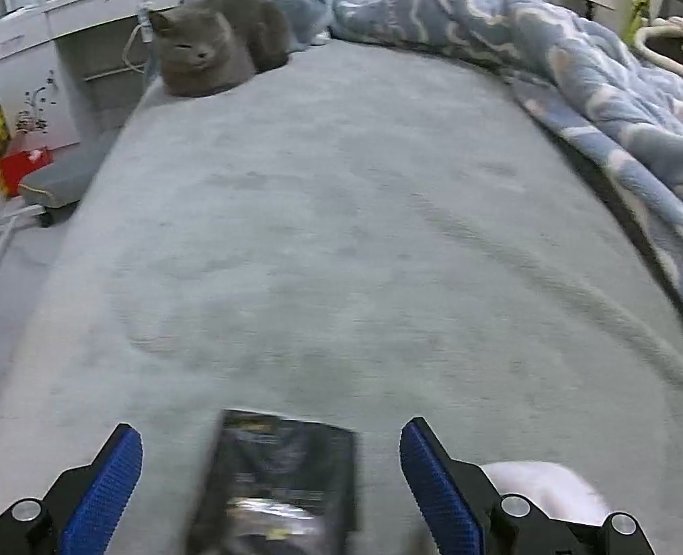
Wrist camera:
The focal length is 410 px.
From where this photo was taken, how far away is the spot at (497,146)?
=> 40.5 cm
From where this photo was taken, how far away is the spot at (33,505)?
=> 5.6 cm
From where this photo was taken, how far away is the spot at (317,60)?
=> 66.4 cm
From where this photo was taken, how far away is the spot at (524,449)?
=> 15.8 cm
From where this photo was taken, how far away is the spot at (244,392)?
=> 17.4 cm
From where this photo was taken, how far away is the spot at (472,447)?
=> 15.9 cm
